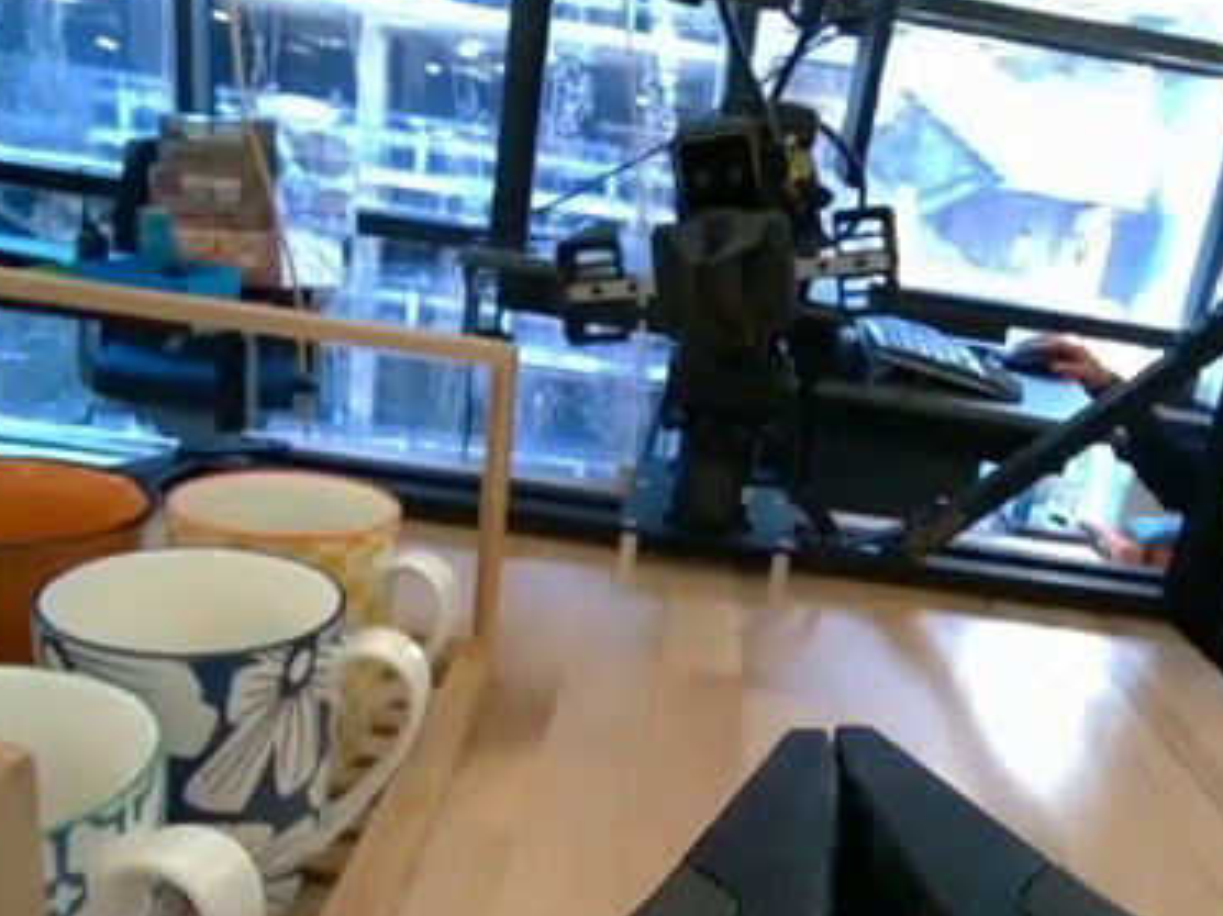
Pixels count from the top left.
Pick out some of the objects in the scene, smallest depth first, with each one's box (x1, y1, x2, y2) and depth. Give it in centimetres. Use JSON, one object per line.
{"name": "yellow patterned mug", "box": [165, 468, 458, 761], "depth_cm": 42.1}
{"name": "cardboard box", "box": [158, 115, 287, 175], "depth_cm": 218.5}
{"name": "cardboard box", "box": [152, 161, 280, 227], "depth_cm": 219.6}
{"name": "cardboard box", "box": [175, 221, 283, 290], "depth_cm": 223.8}

